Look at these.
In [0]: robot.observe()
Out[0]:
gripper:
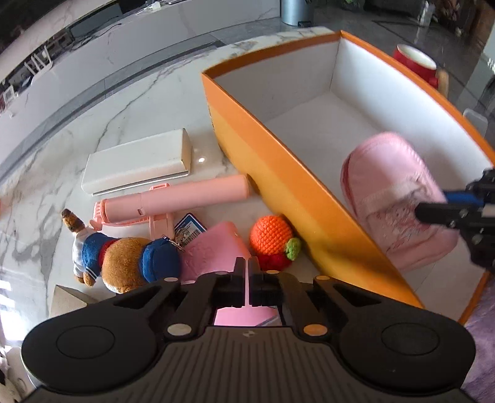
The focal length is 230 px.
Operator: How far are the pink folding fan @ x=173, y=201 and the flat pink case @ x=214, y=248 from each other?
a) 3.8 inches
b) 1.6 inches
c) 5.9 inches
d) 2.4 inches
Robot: d)
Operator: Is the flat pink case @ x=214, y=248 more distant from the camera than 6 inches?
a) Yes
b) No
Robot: a)
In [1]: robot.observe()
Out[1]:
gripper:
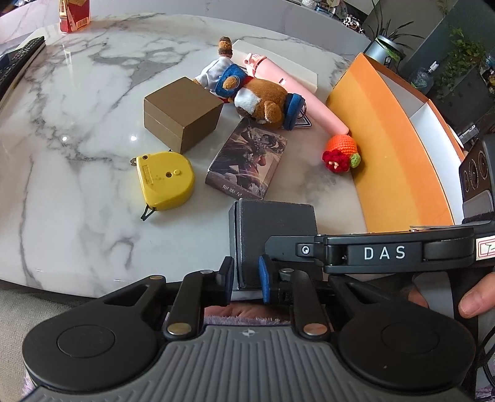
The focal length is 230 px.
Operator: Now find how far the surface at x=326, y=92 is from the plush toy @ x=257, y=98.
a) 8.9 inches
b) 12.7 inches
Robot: a)
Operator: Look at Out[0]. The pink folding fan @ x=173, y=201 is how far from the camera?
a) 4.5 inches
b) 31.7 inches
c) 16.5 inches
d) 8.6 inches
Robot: d)
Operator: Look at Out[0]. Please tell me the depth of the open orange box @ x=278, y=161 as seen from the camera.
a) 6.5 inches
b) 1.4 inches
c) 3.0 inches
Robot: a)
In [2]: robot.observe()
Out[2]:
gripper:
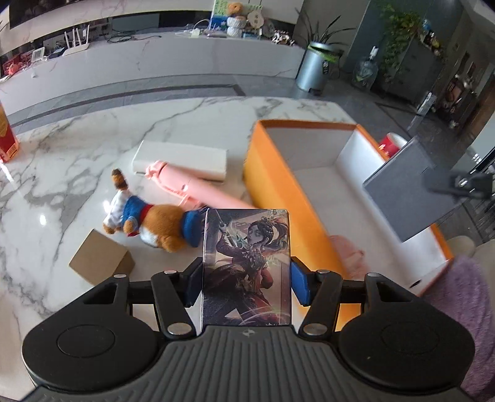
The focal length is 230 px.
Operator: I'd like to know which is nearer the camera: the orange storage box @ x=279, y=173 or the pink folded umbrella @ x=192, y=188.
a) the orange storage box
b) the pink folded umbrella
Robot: a)
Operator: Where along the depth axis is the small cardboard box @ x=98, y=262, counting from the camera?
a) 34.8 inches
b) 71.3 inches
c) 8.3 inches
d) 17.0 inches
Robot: c)
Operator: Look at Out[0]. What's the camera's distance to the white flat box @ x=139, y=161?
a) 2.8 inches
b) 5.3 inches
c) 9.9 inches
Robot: c)
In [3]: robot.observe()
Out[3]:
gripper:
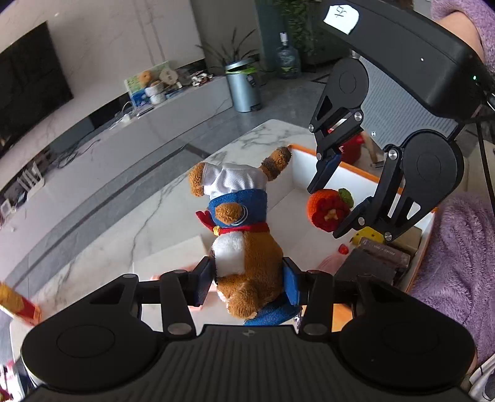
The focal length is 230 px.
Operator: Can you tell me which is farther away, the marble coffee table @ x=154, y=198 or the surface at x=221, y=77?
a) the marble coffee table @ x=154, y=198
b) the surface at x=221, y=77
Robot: b)
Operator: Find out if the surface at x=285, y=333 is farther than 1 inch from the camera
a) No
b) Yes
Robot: b)
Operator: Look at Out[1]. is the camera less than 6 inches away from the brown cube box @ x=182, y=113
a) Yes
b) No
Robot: b)
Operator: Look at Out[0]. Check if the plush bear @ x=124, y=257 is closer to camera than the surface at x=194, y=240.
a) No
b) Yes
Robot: b)
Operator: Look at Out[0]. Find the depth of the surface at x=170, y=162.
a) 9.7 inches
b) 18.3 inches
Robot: a)
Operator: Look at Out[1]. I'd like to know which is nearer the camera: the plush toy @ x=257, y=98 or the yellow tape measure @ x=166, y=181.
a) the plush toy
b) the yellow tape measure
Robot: b)
